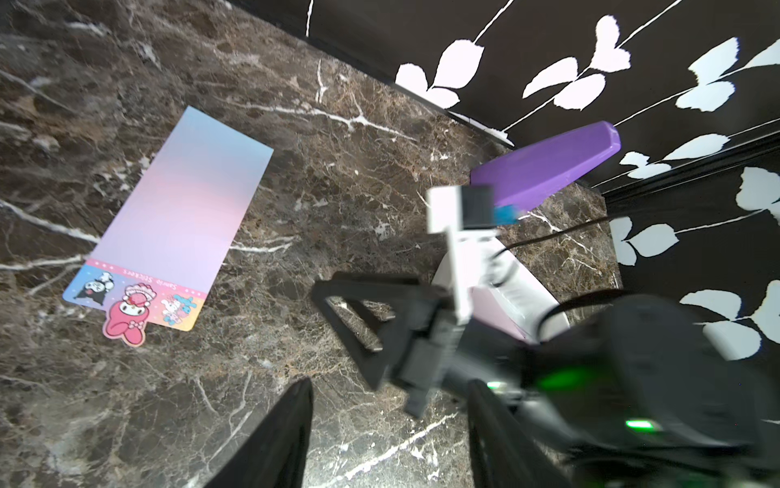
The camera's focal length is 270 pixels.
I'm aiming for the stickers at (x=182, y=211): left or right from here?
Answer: left
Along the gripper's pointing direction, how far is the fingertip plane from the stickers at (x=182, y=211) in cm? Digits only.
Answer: 19.6
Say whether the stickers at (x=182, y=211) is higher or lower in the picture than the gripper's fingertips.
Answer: higher
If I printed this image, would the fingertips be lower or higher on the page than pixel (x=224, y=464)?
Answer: higher
